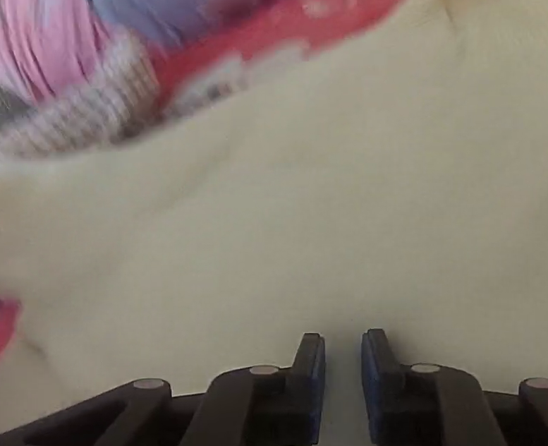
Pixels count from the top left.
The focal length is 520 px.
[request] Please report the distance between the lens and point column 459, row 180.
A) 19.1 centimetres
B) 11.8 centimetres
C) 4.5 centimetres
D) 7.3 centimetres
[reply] A
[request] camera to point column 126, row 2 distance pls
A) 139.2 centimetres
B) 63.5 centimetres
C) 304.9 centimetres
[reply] B
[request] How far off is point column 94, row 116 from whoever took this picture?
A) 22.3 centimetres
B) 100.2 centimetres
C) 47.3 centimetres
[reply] C
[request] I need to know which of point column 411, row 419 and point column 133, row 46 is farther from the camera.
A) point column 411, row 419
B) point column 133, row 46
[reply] B
